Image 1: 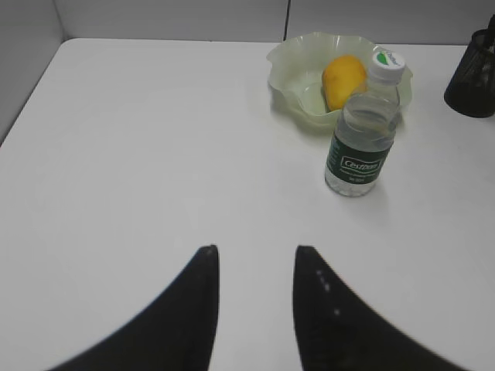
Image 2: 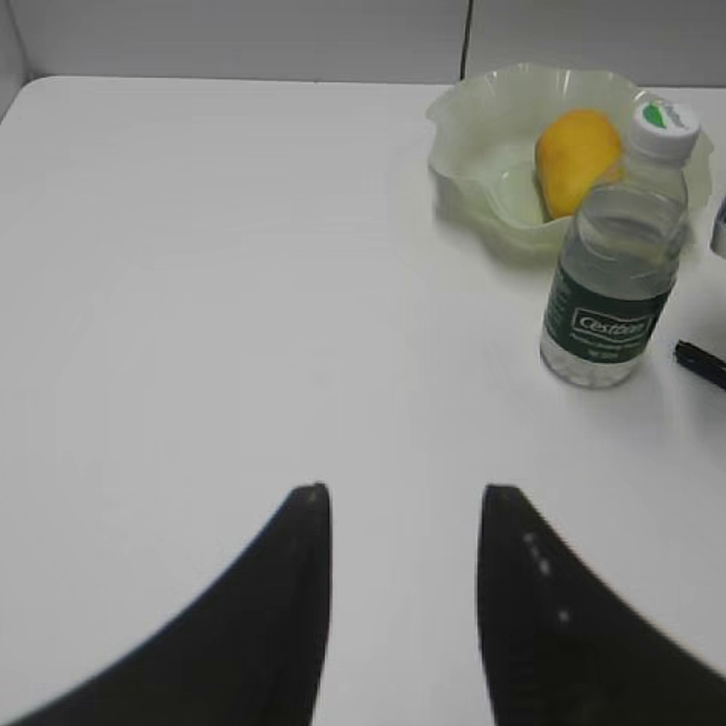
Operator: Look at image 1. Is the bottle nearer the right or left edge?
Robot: right
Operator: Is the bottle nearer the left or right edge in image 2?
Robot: right
